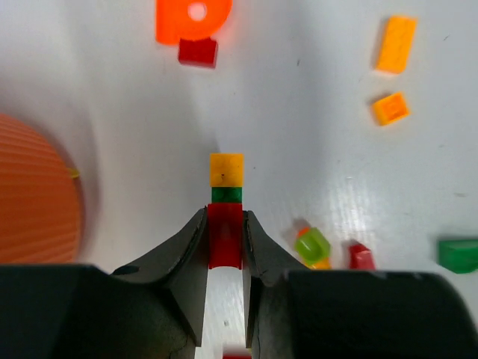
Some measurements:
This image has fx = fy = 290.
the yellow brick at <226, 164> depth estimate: 14 centimetres
